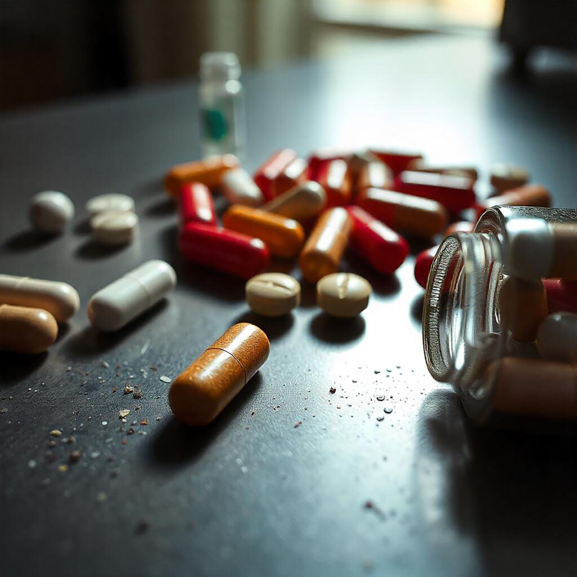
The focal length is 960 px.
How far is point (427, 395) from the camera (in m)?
0.17
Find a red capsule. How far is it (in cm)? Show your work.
Location: (223, 249)
Edge pixels: (179, 236), (269, 263)
Apparent span = √((269 − 179)² + (263 − 236)²) = 94 px
Actual span ≈ 2.1 cm
Distance from the camera = focal length × actual span ÷ apparent span = 960 × 2.1 ÷ 94 = 21.4 cm
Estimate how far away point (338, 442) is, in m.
0.16
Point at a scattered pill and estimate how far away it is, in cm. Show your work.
Location: (218, 374)
Edge pixels: (176, 417), (261, 331)
Apparent span = √((261 − 176)² + (417 − 331)²) = 121 px
Actual span ≈ 2.1 cm
Distance from the camera = focal length × actual span ÷ apparent span = 960 × 2.1 ÷ 121 = 16.7 cm
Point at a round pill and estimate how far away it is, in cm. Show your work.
Location: (273, 293)
Edge pixels: (245, 293), (300, 294)
Apparent span = √((300 − 245)² + (294 − 293)²) = 55 px
Actual span ≈ 1.1 cm
Distance from the camera = focal length × actual span ÷ apparent span = 960 × 1.1 ÷ 55 = 19.2 cm
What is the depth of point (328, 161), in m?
0.26
